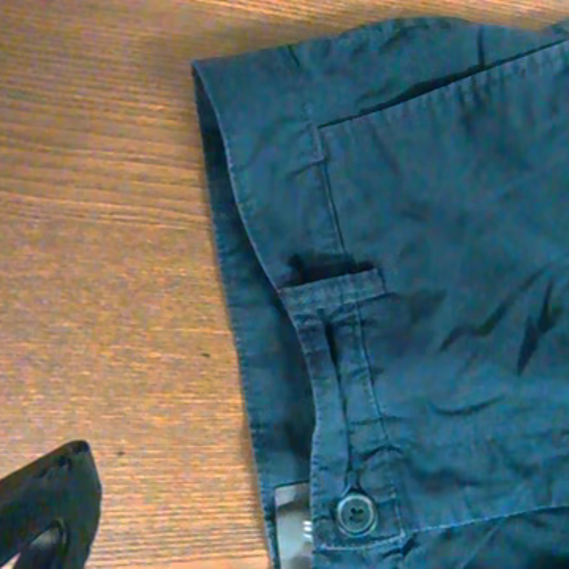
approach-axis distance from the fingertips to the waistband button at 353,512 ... 3.4 in
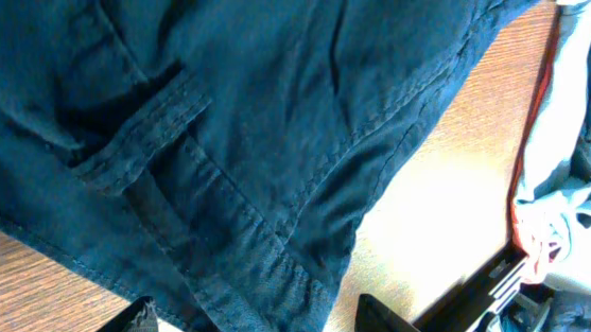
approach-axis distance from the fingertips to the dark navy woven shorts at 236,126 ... 1.4 in
